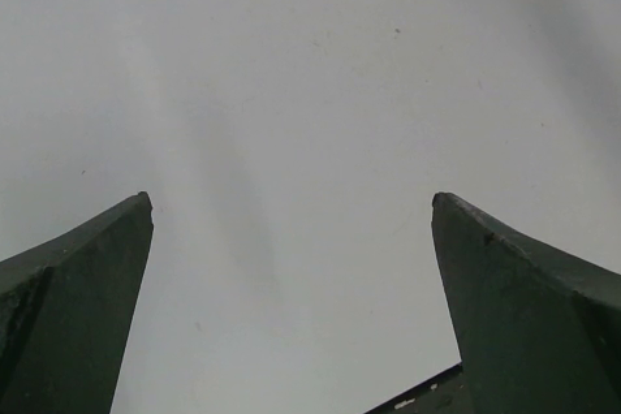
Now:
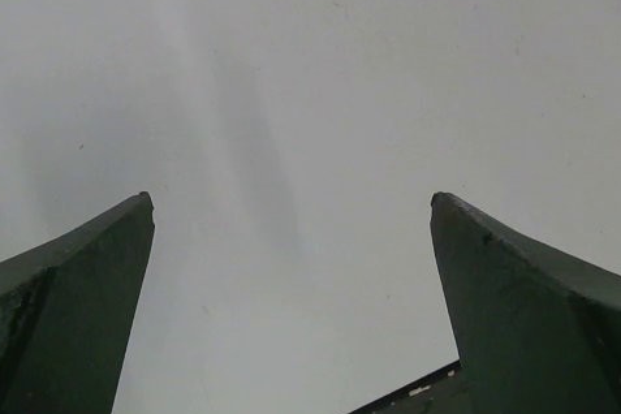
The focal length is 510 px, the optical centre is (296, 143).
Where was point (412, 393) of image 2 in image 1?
[397, 407]
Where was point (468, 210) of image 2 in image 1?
on the gripper
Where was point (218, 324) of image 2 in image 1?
[210, 341]
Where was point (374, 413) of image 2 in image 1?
out of view
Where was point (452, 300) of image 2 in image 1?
on the gripper
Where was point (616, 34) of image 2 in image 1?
[568, 70]
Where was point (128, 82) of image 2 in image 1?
[127, 113]
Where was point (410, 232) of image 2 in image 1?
[390, 250]
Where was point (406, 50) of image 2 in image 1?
[381, 84]
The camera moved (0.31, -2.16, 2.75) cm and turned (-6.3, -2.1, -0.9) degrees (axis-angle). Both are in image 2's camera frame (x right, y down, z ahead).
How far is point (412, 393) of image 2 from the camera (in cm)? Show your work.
Match in image 1: (397, 407)
Lens distortion: small
Without the rotation = (397, 407) rotated by (6.3, 2.1, 0.9) degrees = (408, 343)
Parallax in y = 343 − 393 = -50 px
Pixels from centre = 343 − 143 = 200 px
Depth = (focal length × move down − pixels from centre × move ahead) ÷ parallax = (510 × (-2.16) − 200 × 2.75) ÷ (-50) = (-1101.6 − 550) ÷ (-50) = -1651.6 ÷ (-50) = 33.0 cm
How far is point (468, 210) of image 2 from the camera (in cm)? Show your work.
Match in image 1: it moves with the camera, so can't triangulate
Depth by eye ≈ 12.5 cm
